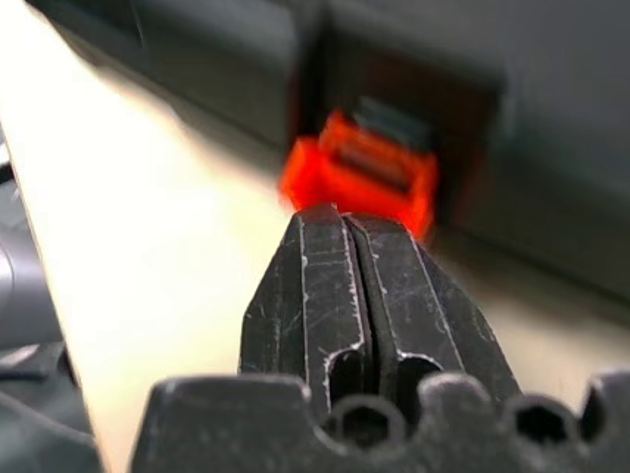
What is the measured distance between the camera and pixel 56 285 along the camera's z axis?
0.153m

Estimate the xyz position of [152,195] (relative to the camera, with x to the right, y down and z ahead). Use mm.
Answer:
(-45, -12, 161)

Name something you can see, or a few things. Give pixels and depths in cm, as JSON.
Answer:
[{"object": "orange latch", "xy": [361, 170], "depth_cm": 10.7}]

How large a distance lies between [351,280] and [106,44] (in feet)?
0.348

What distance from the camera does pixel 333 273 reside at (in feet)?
0.240

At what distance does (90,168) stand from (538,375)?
129 millimetres

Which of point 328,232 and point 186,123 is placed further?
point 186,123

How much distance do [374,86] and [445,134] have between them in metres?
0.016

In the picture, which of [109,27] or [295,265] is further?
[109,27]

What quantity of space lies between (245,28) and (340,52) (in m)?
0.019

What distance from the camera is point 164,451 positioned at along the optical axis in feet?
0.158

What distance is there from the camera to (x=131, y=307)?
15.0 cm

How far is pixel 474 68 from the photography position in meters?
0.101

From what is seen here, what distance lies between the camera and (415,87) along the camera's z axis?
0.107 metres

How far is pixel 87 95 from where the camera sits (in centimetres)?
17.4

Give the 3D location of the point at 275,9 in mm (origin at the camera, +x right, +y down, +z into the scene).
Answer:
(-7, -43, 107)

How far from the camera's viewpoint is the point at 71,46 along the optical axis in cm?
17.7

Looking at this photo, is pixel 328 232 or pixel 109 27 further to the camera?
pixel 109 27
